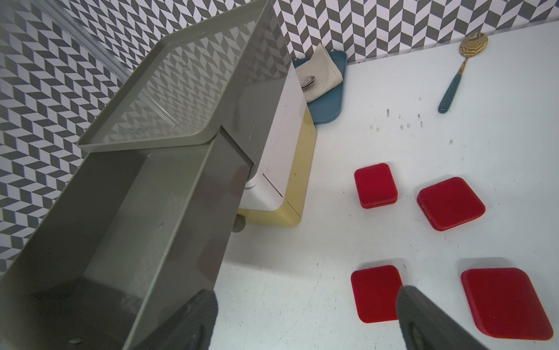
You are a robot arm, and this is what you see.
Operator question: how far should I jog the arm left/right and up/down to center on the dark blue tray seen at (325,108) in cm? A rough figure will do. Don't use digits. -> right seven centimetres, up three centimetres
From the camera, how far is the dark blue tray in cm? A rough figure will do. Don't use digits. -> forty-two centimetres
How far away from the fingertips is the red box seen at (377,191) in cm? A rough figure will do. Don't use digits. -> twenty-three centimetres
